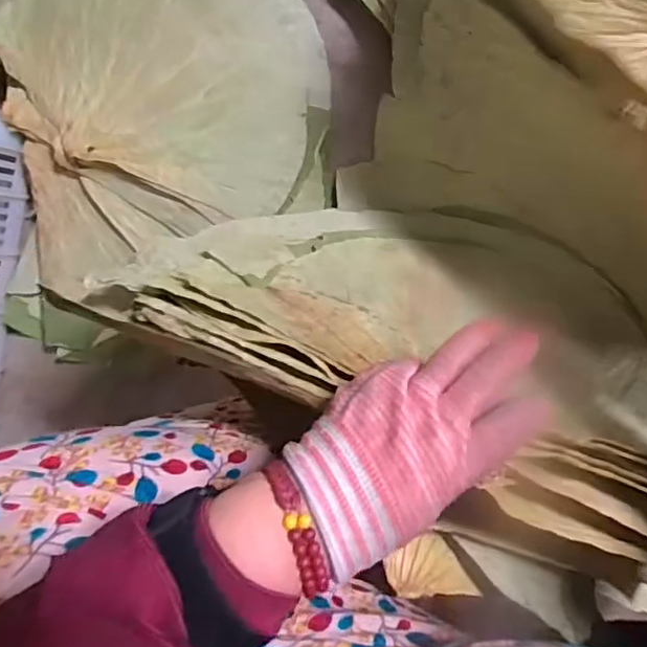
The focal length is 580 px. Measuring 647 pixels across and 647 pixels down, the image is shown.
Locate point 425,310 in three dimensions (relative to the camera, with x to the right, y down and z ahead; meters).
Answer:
(0.087, -0.014, 0.477)

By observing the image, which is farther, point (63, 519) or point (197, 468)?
point (197, 468)

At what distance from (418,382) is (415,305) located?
16.8 cm

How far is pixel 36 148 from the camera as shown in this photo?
66.8 centimetres

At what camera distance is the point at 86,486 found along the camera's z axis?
0.370 metres

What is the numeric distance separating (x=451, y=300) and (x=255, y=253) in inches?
6.72

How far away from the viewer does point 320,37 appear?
1.941ft

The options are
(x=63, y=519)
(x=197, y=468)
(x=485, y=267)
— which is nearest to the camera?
(x=63, y=519)

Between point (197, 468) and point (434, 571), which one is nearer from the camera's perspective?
point (197, 468)

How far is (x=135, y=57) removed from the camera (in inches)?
24.32

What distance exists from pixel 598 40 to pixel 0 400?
0.750m

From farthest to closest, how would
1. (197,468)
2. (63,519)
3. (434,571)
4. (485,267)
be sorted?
(485,267) → (434,571) → (197,468) → (63,519)

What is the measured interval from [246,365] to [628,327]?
0.366 meters

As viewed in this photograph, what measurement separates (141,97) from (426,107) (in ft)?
1.003

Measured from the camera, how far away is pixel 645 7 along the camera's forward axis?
0.399 metres

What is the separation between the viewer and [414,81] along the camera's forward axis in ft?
1.691

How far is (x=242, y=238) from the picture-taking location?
0.520 meters

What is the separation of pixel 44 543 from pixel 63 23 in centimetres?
54.3

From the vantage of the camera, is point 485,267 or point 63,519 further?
point 485,267

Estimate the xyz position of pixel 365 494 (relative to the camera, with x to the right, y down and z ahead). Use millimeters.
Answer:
(24, 78, 296)

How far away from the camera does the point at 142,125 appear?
2.049 ft

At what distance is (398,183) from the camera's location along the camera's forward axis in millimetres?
576

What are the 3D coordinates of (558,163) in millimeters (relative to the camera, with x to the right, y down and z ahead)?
(220, -149, 499)
